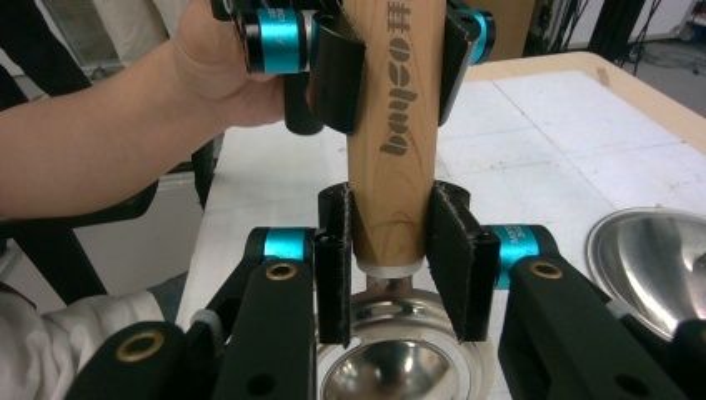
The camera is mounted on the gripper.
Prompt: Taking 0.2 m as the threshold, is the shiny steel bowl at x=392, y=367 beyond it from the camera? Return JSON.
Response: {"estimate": false}

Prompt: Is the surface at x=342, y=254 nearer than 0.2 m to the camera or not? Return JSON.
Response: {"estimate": true}

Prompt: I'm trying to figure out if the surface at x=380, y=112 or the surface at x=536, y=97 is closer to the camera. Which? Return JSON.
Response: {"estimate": "surface at x=380, y=112"}

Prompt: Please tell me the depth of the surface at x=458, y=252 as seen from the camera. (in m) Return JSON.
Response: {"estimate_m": 0.08}

